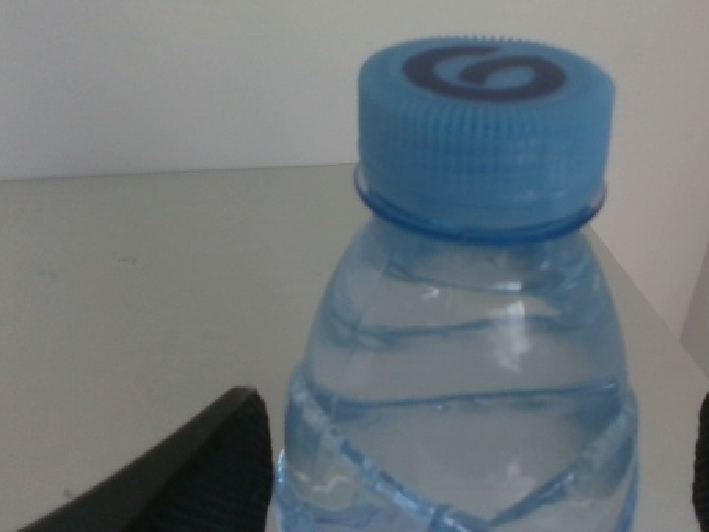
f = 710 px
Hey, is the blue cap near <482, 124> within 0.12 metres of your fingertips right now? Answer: No
